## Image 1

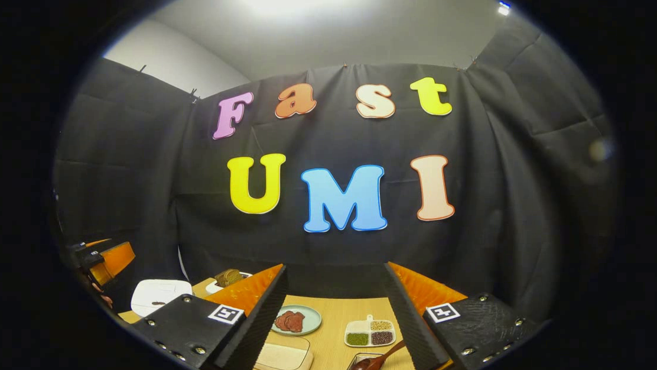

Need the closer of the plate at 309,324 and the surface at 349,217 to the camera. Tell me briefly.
The plate at 309,324 sits closer.
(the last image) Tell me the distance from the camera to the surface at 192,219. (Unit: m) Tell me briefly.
Depth: 0.819 m.
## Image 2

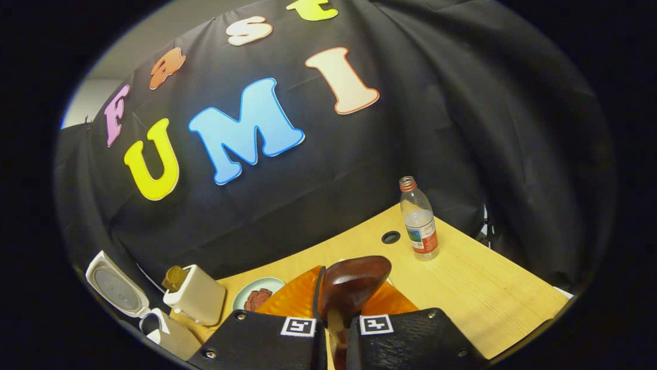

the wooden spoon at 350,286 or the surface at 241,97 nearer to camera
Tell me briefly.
The wooden spoon at 350,286 is in front.
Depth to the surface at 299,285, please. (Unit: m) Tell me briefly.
Close to 0.106 m.
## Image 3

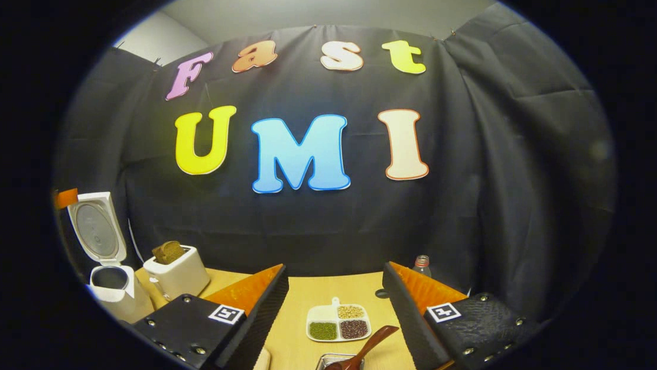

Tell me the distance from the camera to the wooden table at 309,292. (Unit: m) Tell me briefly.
The wooden table at 309,292 sits about 0.504 m away.
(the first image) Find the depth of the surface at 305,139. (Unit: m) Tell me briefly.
About 0.860 m.
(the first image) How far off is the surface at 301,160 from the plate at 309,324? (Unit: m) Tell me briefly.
0.762 m or so.
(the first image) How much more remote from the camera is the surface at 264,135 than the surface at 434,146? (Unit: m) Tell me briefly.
Roughly 0.139 m.
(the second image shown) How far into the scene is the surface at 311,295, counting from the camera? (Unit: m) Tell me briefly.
It's 0.093 m away.
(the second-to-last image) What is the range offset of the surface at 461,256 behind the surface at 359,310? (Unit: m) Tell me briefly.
Around 0.231 m, I think.
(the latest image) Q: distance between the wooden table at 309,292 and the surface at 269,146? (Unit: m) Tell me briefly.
My estimate is 0.576 m.
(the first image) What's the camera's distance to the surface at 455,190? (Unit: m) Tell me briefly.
Somewhere near 0.701 m.
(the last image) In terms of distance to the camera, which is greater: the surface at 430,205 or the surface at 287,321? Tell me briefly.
That would be the surface at 430,205.
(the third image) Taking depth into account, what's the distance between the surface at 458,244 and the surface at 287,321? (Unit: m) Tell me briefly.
Straight line: 0.680 m.
